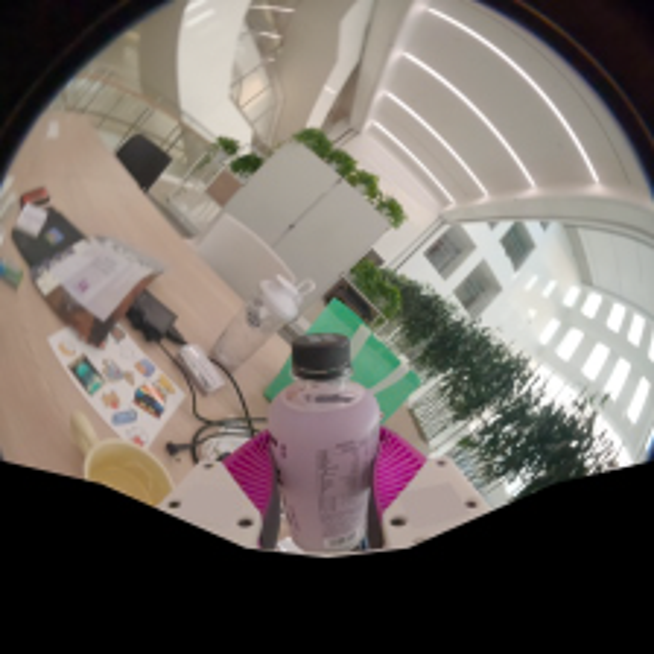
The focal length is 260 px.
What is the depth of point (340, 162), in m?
2.505
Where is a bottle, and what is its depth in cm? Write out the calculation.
Position in the image: (278, 302)
Edge pixels: (246, 306), (276, 330)
Apparent size = sqrt((276 - 246)**2 + (330 - 306)**2) = 38 px
Real size ~ 6.9 cm
Distance = focal length * real size / apparent size = 260 * 6.9 / 38 = 47.2 cm
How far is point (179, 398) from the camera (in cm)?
33.3
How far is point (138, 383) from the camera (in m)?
0.282
